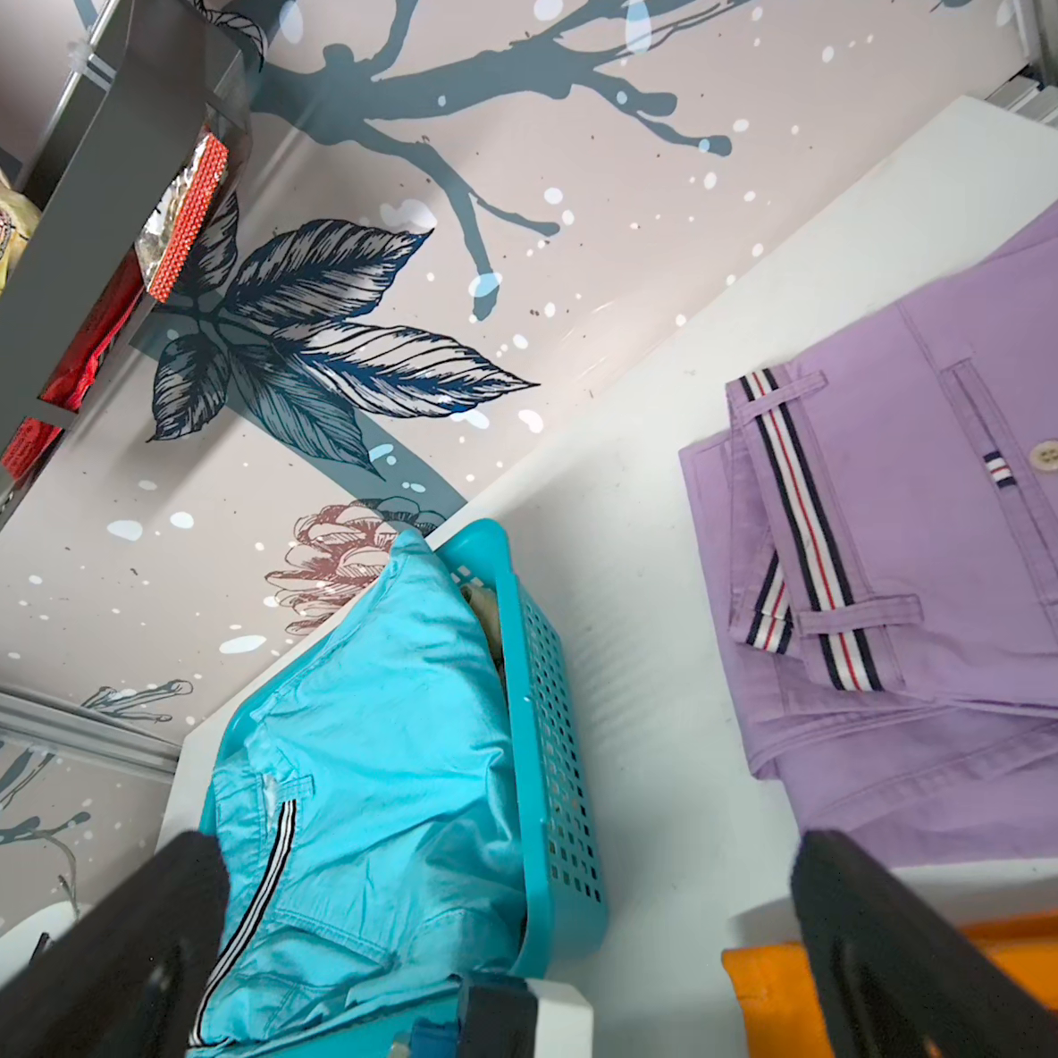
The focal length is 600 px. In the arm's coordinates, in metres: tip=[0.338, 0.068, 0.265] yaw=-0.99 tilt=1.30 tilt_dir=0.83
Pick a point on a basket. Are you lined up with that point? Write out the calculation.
Basket: at (557, 825)
Going straight down, the gripper lands at: (915, 1007)
Offset right in the picture ≈ -0.121 m
Offset up in the picture ≈ 0.070 m
Picture right, in the arm's axes = (cos(yaw), sin(yaw)) = (cos(-0.99), sin(-0.99)) = (0.549, -0.836)
Picture up, in the arm's axes = (-sin(yaw), cos(yaw)) = (0.836, 0.549)
Move = offset right * picture right + offset up * picture up = -0.121 * (0.549, -0.836) + 0.070 * (0.836, 0.549) = (-0.008, 0.140) m
Target = tip + move = (0.338, 0.068) + (-0.008, 0.140) = (0.330, 0.208) m
Length of the move = sqrt((-0.008)^2 + 0.140^2) = 0.140 m
Lined up (within 0.02 m)? 0.140 >= 0.02, so no
